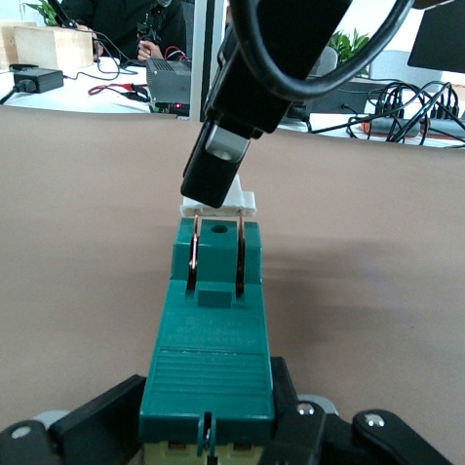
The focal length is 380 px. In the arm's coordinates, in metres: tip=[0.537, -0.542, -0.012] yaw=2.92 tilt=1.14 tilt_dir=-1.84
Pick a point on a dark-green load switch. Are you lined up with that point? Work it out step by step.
Dark-green load switch: pixel (209, 348)
Spot straight below the gripper: (207, 378)
Error right in the picture ≈ -0.001 m
Error up in the picture ≈ -0.015 m, after correcting for the viewing angle (in raw pixels, the point is above the landing spot)
Picture right, in the arm's axes = (cos(yaw), sin(yaw)) = (cos(2.92), sin(2.92)) = (-0.976, 0.220)
Picture up, in the arm's axes = (-sin(yaw), cos(yaw)) = (-0.220, -0.976)
Move = error right * picture right + error up * picture up = -0.001 * (-0.976, 0.220) + (-0.015) * (-0.220, -0.976) = (0.004, 0.014) m
Target = tip + move = (0.537, -0.542) + (0.004, 0.014) = (0.541, -0.528) m
Length of the move = sqrt(0.004^2 + 0.014^2) = 0.015 m
Lined up (within 0.02 m)? 0.015 < 0.02, so yes
